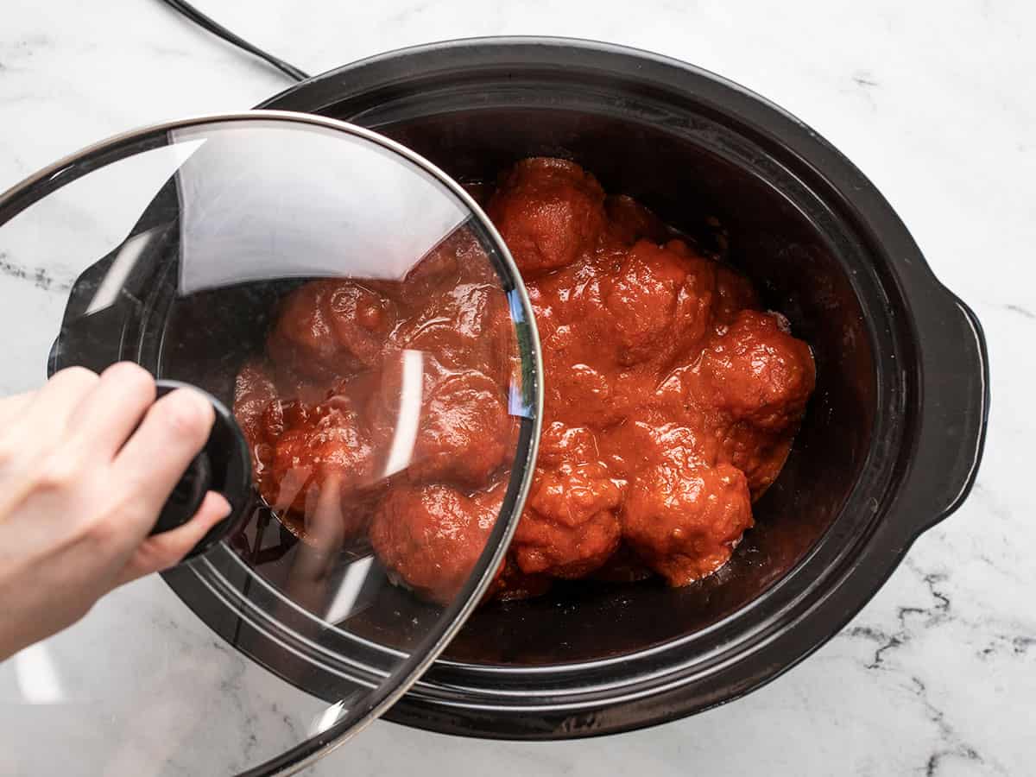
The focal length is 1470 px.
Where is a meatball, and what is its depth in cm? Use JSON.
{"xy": [568, 508], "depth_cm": 58.7}
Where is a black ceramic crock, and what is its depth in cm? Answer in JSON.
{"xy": [801, 268], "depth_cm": 60.3}
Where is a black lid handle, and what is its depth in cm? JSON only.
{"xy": [211, 475], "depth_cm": 43.9}
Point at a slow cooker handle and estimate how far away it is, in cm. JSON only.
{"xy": [948, 410], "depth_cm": 54.1}
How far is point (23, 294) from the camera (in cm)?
51.2
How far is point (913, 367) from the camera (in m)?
0.552
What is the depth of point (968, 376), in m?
0.540
